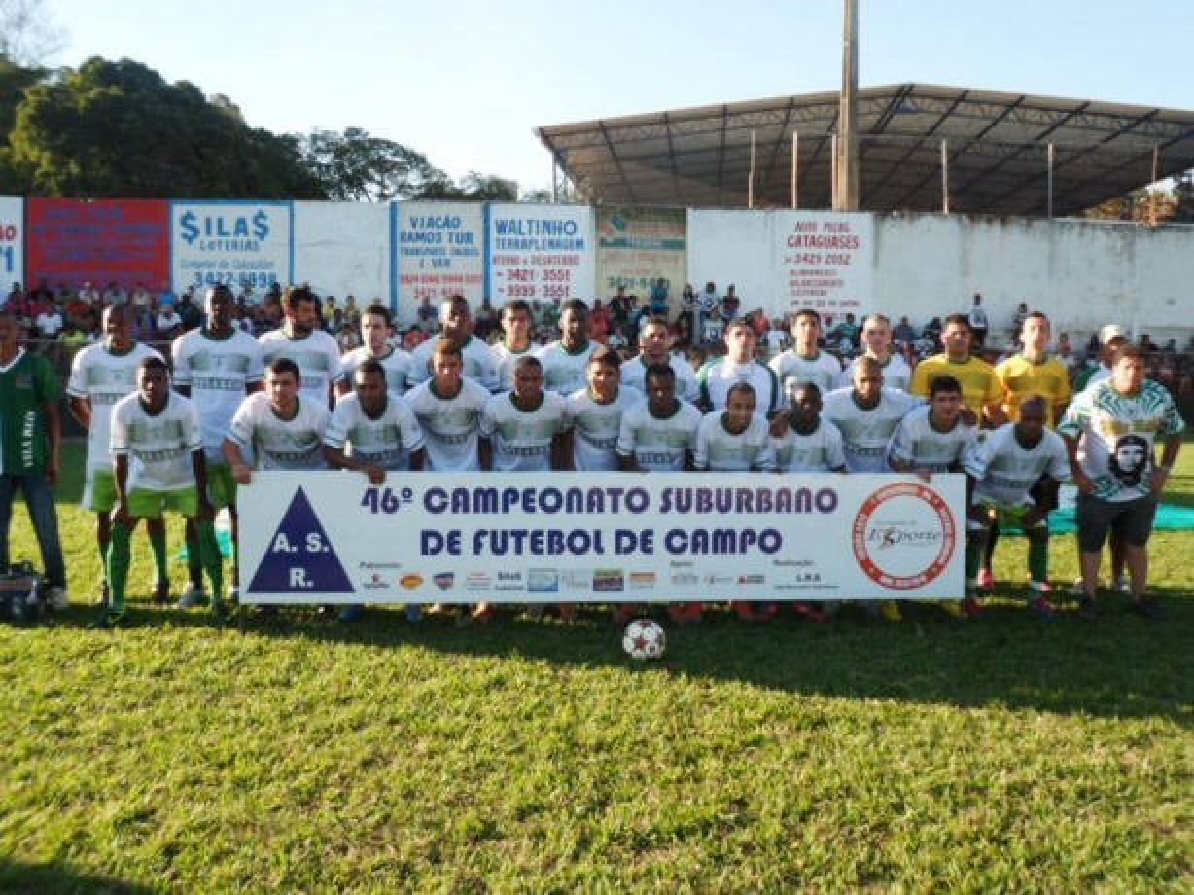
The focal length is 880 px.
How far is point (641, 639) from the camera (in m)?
5.504
